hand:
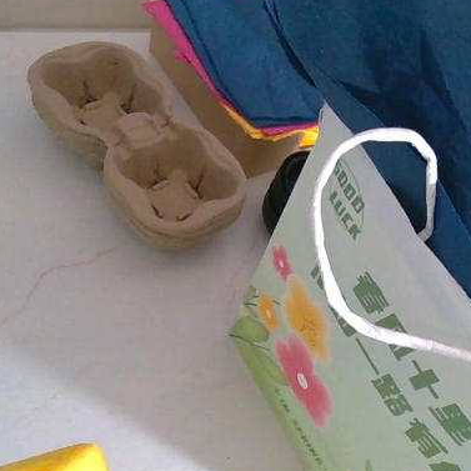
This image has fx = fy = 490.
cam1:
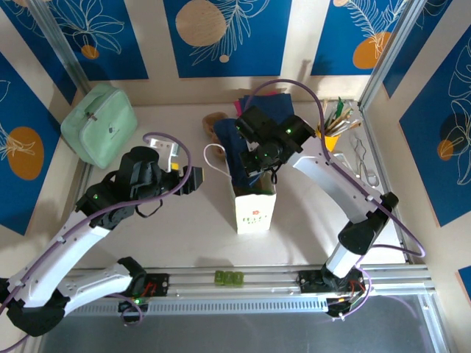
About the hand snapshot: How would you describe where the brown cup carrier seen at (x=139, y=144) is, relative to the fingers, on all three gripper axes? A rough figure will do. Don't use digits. Left: fourteen centimetres, up: zero centimetres, forward: thirty-five centimetres
